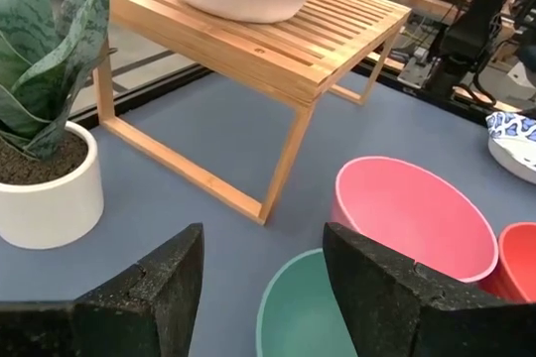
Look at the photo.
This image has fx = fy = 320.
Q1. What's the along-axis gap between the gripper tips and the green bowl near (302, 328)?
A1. roughly 10.6 cm

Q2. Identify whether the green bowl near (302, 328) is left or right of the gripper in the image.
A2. right

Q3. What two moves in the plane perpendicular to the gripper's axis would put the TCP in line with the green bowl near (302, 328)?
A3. right 4.3 cm, then down 14.4 cm

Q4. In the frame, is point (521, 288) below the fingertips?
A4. yes

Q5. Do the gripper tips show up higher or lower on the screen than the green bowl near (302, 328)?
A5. higher

